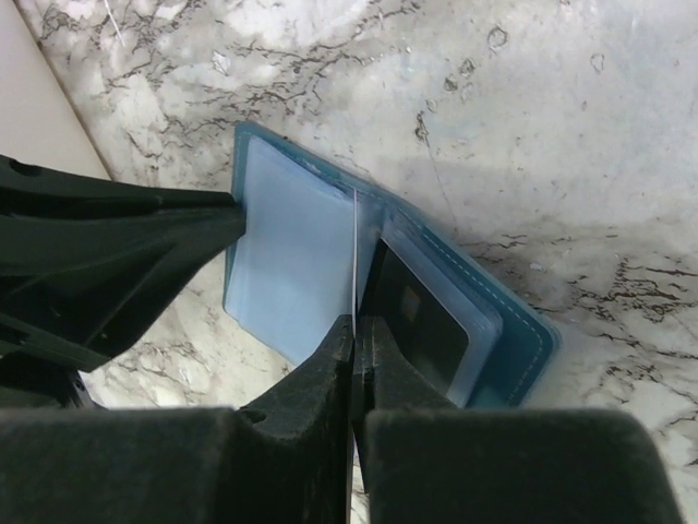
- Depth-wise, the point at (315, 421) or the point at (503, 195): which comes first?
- The nearer one is the point at (315, 421).
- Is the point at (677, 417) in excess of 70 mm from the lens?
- yes
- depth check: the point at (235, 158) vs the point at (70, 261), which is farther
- The point at (235, 158) is the more distant one.
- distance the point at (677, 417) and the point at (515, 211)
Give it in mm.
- Best guess: 79 mm.
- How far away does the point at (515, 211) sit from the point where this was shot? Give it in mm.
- 144 mm, roughly.
